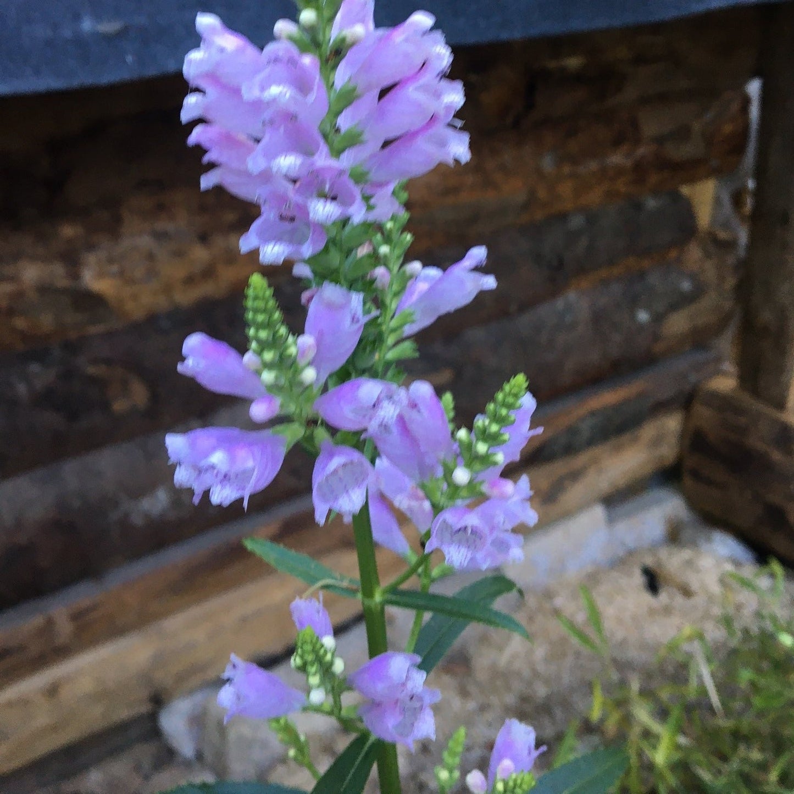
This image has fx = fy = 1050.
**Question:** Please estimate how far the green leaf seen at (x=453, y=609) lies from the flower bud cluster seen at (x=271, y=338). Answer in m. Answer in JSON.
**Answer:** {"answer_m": 0.087}

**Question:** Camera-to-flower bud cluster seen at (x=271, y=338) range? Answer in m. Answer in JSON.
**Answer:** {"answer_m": 0.247}

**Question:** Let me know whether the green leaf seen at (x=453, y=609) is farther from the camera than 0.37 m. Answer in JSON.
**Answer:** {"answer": false}

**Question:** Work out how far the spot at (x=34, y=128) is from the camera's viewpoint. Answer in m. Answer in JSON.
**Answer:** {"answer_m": 0.385}

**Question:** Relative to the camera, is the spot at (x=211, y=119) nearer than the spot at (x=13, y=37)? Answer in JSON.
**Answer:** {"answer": true}

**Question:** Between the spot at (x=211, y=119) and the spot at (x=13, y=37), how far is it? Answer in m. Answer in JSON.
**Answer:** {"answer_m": 0.116}

